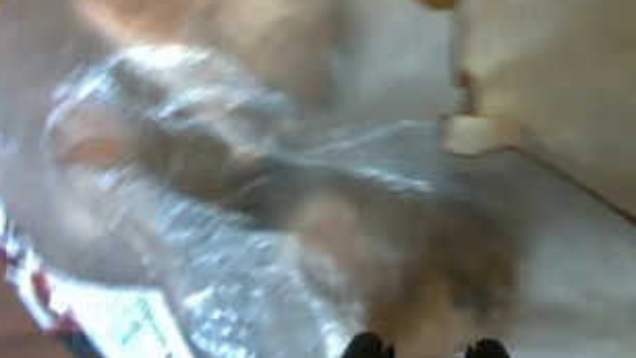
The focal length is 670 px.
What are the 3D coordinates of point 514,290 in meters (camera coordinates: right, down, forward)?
(0.035, 0.020, 0.118)

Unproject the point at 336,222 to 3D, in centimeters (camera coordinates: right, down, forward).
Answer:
(0.4, 0.8, 12.5)

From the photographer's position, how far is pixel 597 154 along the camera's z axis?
0.344ft

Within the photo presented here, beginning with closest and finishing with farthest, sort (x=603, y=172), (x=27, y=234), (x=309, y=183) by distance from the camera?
(x=603, y=172)
(x=309, y=183)
(x=27, y=234)

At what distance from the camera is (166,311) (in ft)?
0.47

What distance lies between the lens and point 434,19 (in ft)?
0.36

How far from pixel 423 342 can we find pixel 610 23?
0.07m

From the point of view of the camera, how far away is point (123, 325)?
0.15 meters

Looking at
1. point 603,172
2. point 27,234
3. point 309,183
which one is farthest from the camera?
point 27,234

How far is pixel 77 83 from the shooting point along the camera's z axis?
0.471ft

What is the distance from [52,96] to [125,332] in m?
0.05

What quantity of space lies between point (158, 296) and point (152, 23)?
5.3 cm

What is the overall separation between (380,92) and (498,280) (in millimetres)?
40

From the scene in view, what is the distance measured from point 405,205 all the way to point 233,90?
0.04 m

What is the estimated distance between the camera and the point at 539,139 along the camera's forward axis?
0.11 meters

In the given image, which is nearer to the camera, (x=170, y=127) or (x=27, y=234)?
(x=170, y=127)

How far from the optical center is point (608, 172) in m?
0.10

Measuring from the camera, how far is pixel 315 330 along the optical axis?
5.07 inches

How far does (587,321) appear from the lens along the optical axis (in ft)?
0.37

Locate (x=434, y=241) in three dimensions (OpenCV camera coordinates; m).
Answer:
(0.021, 0.011, 0.121)

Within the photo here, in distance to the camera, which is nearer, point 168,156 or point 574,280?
point 574,280

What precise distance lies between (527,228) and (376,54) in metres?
0.04
